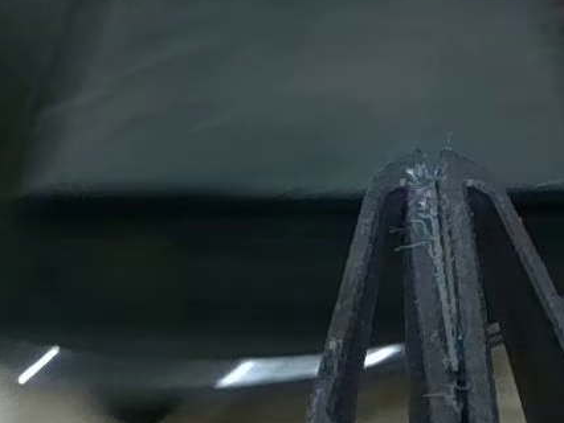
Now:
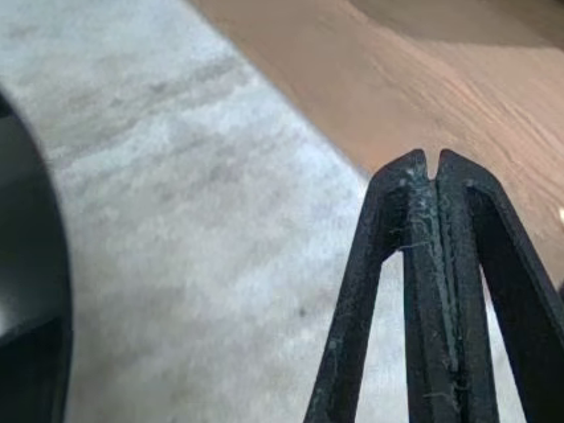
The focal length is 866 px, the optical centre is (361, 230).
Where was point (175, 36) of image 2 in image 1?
out of view
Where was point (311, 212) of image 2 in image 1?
out of view
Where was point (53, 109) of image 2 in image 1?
hidden
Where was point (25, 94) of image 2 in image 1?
out of view
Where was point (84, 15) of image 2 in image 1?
out of view
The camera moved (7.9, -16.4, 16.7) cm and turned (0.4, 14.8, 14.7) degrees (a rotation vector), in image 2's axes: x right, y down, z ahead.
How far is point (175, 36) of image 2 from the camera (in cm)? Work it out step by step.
Same point in image 1: out of view, so can't triangulate
Depth by eye ≈ 139.3 cm
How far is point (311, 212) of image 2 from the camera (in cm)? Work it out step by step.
Same point in image 1: out of view, so can't triangulate
Depth by eye ≈ 112.4 cm
